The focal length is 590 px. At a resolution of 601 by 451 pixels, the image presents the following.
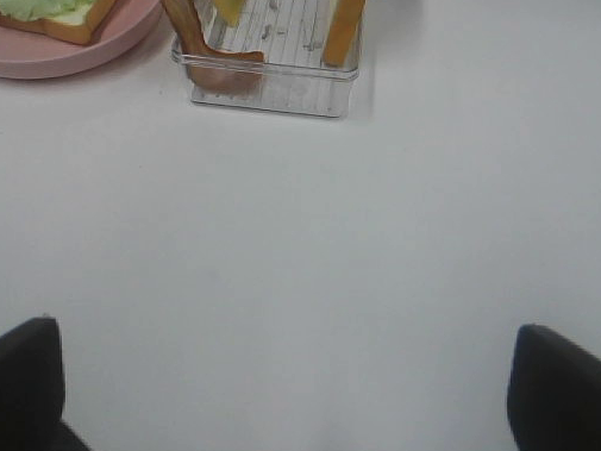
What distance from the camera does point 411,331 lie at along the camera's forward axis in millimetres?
354

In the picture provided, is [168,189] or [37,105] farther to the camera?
[37,105]

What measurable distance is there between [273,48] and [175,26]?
10.1 centimetres

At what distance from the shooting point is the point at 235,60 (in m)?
0.408

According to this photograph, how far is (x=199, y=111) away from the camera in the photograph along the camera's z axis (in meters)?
0.444

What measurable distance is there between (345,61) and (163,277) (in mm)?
224

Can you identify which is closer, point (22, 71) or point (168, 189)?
point (168, 189)

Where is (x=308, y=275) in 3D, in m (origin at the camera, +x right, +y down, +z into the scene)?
(0.005, 0.031, 0.371)

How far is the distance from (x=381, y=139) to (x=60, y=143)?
0.231 metres

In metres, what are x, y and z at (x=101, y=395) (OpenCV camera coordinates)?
(-0.108, 0.092, 0.326)

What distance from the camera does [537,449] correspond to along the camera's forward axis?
113 millimetres

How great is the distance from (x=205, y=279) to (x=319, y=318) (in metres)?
0.074

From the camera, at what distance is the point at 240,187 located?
406 mm

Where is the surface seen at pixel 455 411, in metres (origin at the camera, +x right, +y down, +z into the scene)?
(0.084, 0.101, 0.329)

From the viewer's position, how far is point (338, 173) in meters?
0.417

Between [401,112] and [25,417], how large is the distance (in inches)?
15.29

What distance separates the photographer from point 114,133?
0.429 meters

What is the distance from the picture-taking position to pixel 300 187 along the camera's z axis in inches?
16.08

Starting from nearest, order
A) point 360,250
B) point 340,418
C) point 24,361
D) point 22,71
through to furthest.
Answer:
point 24,361 < point 340,418 < point 360,250 < point 22,71

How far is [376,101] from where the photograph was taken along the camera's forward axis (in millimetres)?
457

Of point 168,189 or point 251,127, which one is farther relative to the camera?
point 251,127

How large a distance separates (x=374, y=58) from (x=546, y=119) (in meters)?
0.141

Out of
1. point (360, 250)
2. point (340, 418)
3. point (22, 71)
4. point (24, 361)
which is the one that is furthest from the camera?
point (22, 71)
